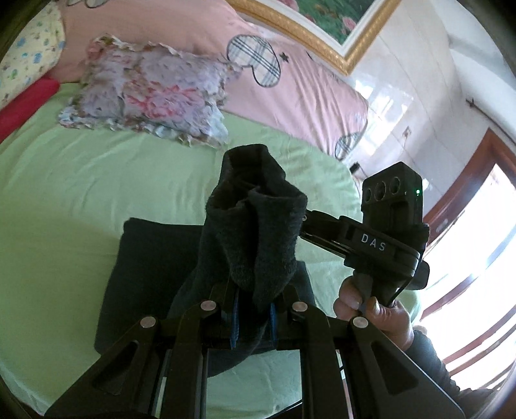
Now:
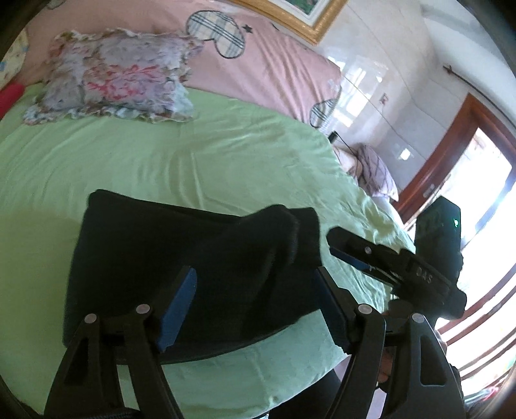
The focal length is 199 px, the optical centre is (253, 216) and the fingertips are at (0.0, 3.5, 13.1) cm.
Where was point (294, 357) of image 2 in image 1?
[299, 374]
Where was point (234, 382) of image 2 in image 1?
[248, 390]
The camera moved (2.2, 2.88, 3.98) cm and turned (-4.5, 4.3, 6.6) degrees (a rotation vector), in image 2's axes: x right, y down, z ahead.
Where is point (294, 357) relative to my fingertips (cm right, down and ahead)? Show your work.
Match in image 1: (299, 374)
Lens distortion: too large to triangulate
Depth ≈ 17.6 cm
Right of the camera ≈ 4.5 cm
Down from the camera ≈ 15.6 cm
Offset = (right, down, depth) − fingertips = (4.5, 15.6, 17.6) − (0.0, 3.5, 13.1) = (4.5, 12.1, 4.5) cm
Between the fingers? no
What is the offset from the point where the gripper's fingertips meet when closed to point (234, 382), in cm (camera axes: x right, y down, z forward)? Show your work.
Match in image 1: (248, 390)
Lens distortion: too large to triangulate
Depth ≈ 14.2 cm
Right of the camera ≈ -1.9 cm
Down from the camera ≈ 16.2 cm
Offset = (right, down, depth) − fingertips = (-1.9, 16.2, 14.2) − (0.0, 3.5, 13.1) = (-1.9, 12.7, 1.1) cm
Between the fingers? no
